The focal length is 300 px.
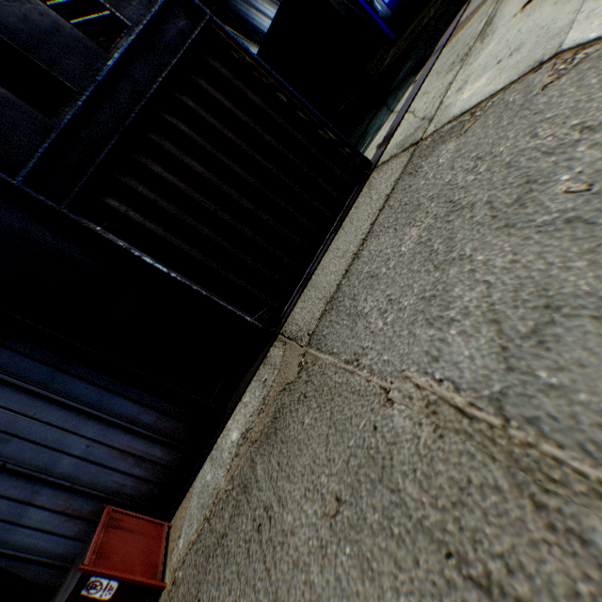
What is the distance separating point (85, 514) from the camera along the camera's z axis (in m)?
5.53

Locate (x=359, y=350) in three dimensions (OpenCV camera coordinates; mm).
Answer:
(706, 593, 3617)

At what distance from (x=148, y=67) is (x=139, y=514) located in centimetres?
805

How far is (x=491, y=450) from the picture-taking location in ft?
6.80

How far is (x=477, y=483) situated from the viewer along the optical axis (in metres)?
1.85

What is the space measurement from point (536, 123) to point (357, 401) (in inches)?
139

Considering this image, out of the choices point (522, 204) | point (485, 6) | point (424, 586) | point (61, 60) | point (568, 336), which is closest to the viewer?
point (424, 586)

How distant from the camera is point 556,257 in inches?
94.7

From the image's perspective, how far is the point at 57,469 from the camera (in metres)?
5.36

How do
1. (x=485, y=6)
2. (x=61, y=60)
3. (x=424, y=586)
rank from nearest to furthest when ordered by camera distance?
(x=424, y=586) → (x=61, y=60) → (x=485, y=6)

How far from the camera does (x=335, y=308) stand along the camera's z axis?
188 inches

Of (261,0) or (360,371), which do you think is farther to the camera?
(261,0)

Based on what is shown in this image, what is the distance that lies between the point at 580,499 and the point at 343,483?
166 cm

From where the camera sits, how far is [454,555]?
5.73 feet

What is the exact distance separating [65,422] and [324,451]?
501cm

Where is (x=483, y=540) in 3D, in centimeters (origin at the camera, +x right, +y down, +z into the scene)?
(101, 133, 168)

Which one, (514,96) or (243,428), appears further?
(243,428)

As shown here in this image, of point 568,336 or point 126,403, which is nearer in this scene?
point 568,336

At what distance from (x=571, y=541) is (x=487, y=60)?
657cm

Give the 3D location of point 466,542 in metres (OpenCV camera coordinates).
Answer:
(0.95, 1.39, 1.74)

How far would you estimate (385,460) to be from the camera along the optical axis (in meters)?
2.49

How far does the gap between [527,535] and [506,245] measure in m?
2.23

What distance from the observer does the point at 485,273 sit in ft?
9.08
